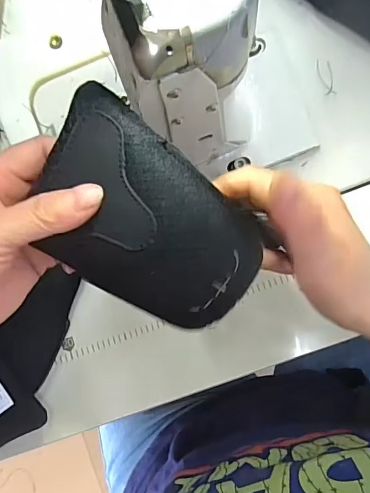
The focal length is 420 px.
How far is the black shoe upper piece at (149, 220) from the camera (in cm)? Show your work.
Edge pixels: (52, 148), (250, 286)
Real size ≈ 13.0 cm
Size in the image = √((250 − 52)² + (286 − 148)²) = 241 px
Depth = focal length × real size / size in the image = 420 × 13.0 / 241 = 22.7 cm
